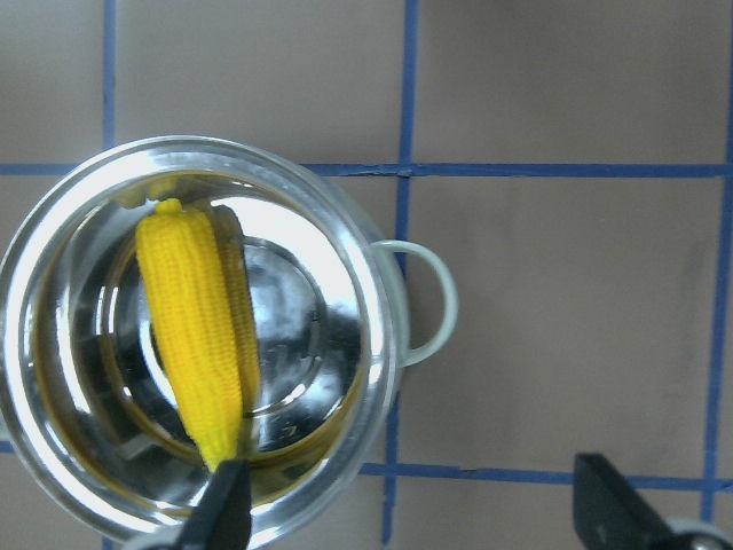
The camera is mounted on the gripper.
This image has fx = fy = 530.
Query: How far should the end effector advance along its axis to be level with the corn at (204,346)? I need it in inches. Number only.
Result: 7.2
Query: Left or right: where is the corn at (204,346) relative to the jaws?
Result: left
